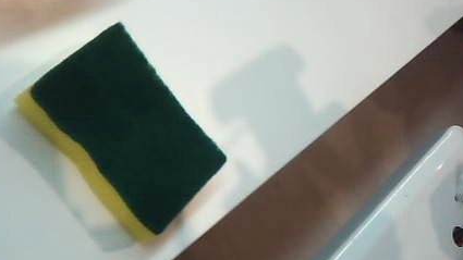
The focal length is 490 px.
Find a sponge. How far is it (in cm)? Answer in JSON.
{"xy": [102, 104], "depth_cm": 26.2}
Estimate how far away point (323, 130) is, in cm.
39.8
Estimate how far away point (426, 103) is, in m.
1.810
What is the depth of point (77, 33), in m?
0.292
